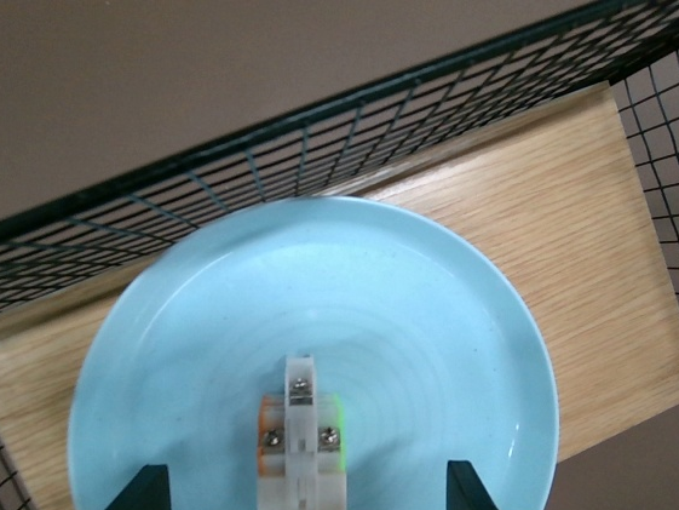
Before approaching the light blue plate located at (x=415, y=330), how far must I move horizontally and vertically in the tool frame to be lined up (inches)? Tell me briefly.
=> You'd move 1.6 inches right and 1.8 inches up.
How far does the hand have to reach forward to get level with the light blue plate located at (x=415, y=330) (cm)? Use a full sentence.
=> Depth-wise, along the approach, the light blue plate located at (x=415, y=330) lies in front of the fingers by 3.6 centimetres.
